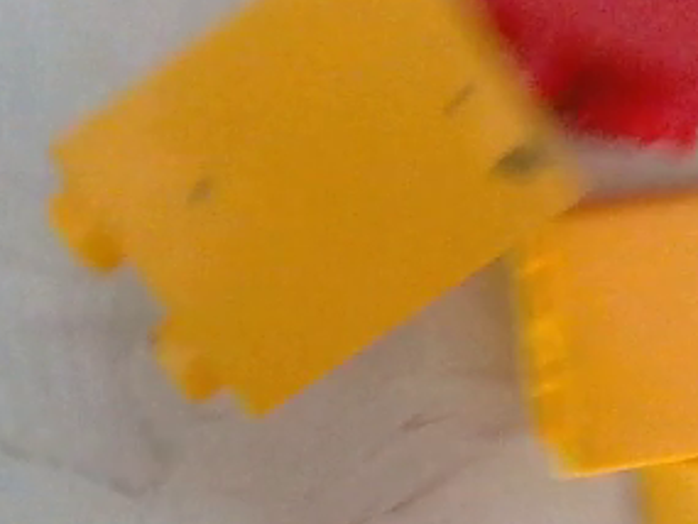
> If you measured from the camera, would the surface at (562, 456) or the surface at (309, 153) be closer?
The surface at (309, 153).
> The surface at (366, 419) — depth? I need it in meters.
0.125 metres.
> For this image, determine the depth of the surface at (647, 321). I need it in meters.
0.108 metres.
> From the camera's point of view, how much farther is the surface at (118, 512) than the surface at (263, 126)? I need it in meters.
0.038 metres.
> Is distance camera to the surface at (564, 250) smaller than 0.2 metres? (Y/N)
Y.
